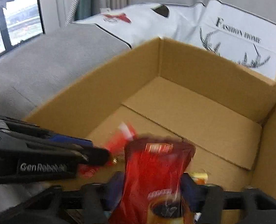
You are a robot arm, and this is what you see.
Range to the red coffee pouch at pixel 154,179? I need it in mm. 125 mm, roughly.
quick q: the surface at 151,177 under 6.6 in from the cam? yep
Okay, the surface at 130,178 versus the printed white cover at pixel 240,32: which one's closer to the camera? The surface at 130,178, I think.
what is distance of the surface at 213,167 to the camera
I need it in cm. Somewhere near 25.5 cm.
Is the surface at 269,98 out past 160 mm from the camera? yep
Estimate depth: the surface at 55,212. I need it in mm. Its depth is about 62 mm.
